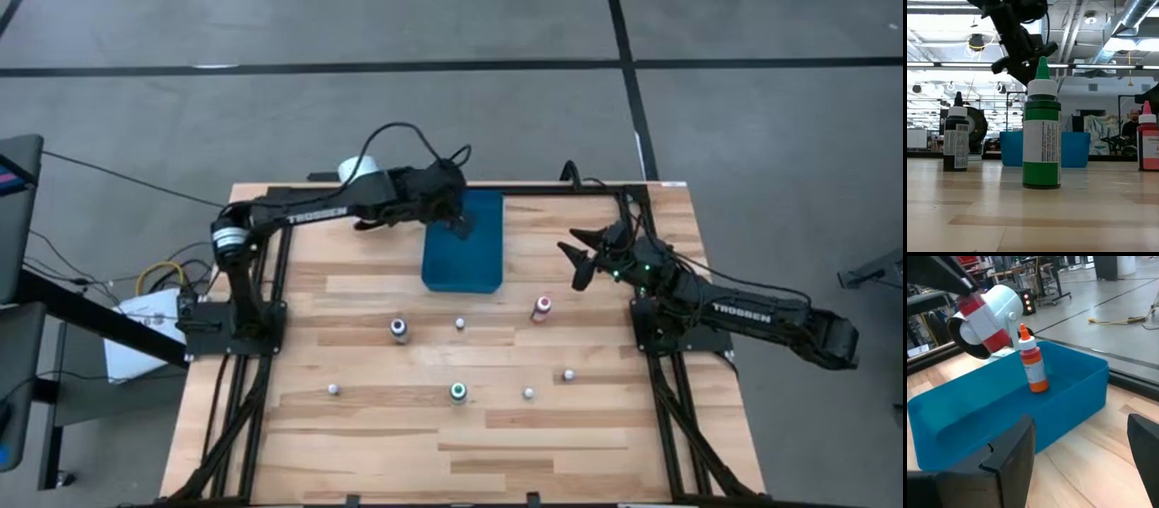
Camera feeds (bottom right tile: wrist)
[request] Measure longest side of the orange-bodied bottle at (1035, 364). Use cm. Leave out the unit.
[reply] 12.2
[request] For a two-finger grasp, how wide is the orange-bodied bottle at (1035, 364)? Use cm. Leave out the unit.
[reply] 3.5
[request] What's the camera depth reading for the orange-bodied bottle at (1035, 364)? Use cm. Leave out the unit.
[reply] 38.0
